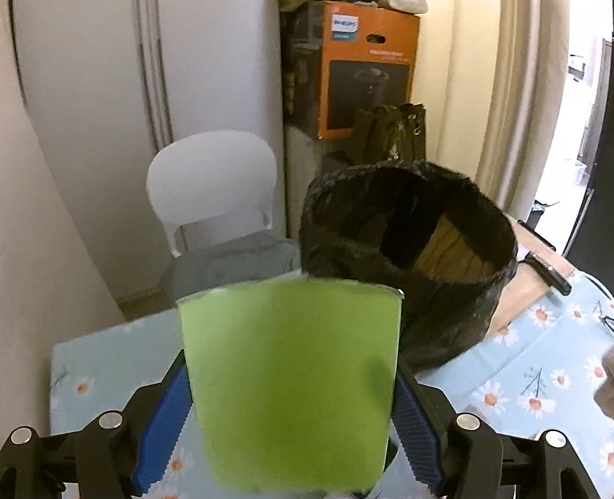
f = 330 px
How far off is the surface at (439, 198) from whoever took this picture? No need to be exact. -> about 17 inches
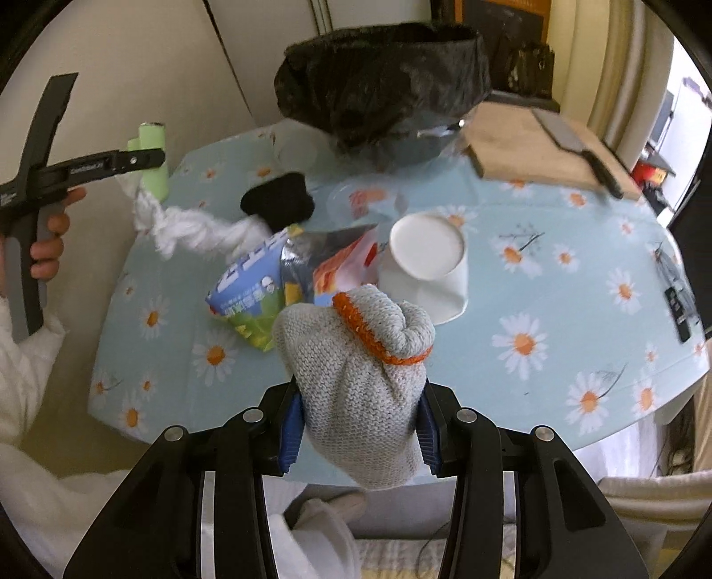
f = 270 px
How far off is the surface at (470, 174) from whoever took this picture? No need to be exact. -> about 13 inches
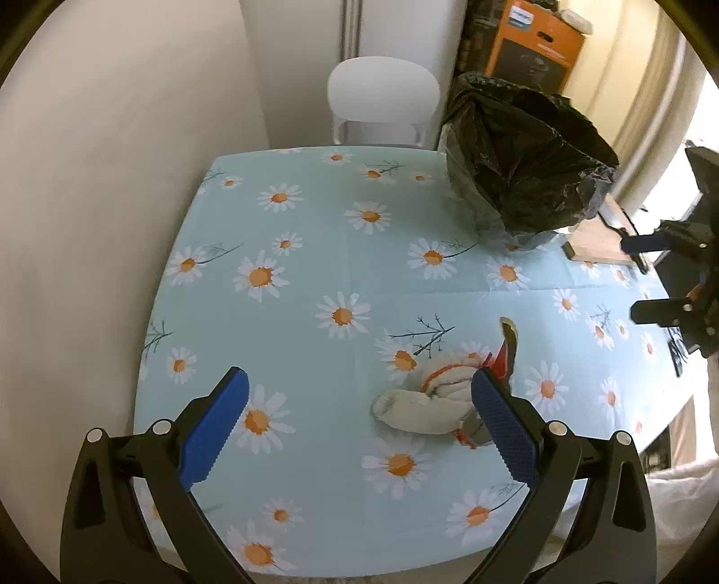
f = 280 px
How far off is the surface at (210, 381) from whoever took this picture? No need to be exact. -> about 9 inches
